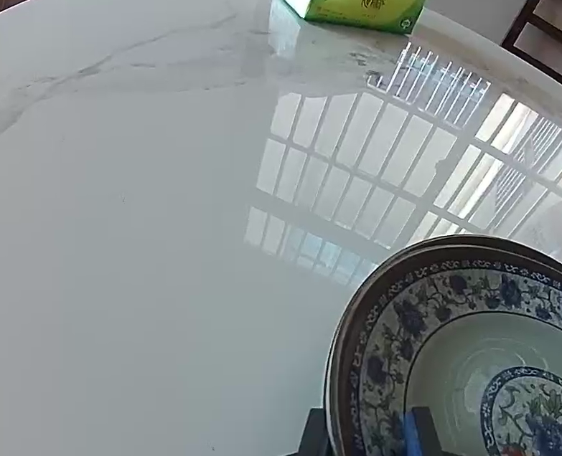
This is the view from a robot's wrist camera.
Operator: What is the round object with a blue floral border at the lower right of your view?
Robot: A patterned ceramic dish
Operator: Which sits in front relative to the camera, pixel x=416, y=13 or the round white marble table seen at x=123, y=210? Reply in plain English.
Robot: It looks like the round white marble table seen at x=123, y=210 is nearer.
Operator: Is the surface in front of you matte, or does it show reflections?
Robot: It's glossy and shows reflections
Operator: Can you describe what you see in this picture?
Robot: A glossy white marble-look tabletop holds stacked dishes with a blue floral pattern at the lower right and part of a green package at the top, with a barred window reflected in the surface.
